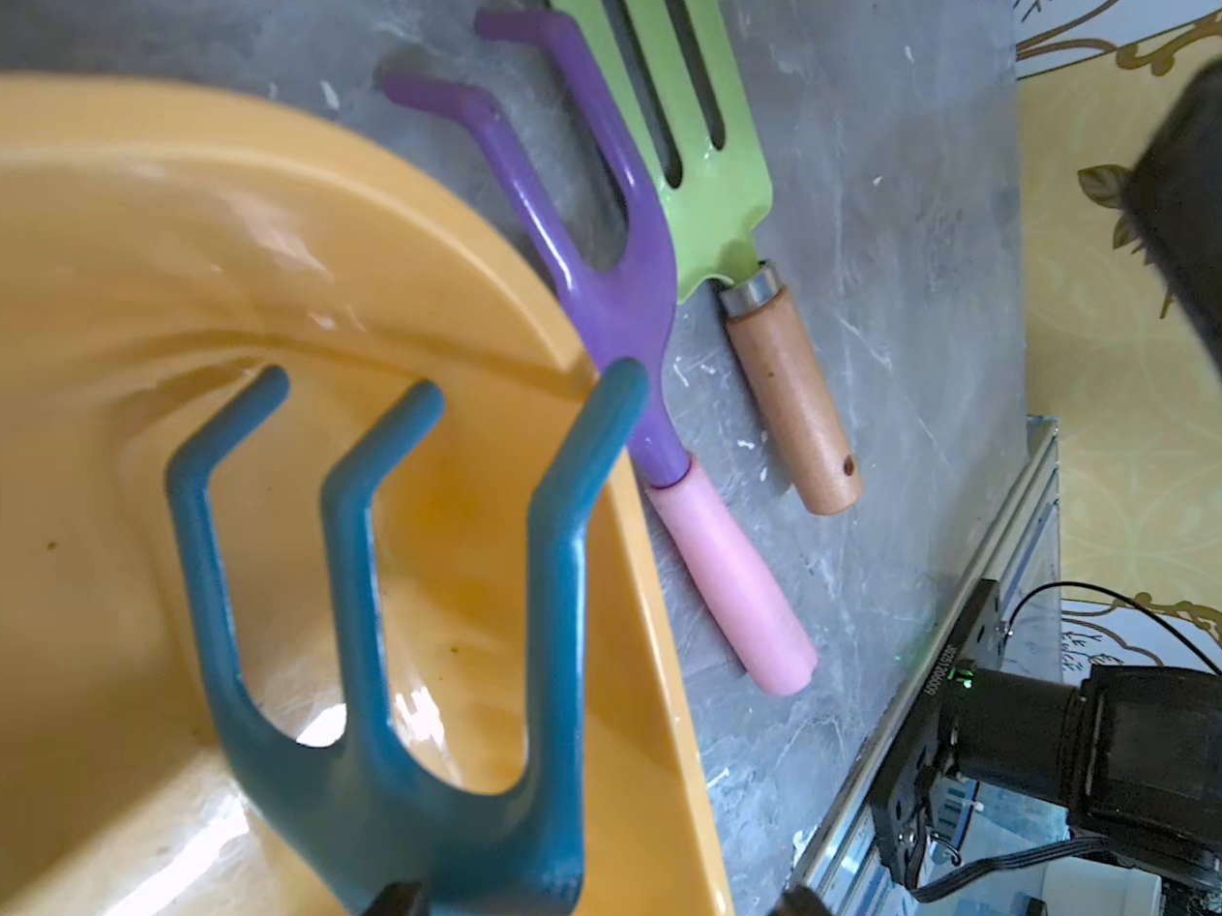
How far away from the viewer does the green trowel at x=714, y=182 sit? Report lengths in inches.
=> about 8in
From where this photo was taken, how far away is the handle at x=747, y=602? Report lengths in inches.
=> about 8in
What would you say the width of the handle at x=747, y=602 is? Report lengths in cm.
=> about 2cm
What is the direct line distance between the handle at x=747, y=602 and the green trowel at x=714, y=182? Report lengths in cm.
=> about 13cm
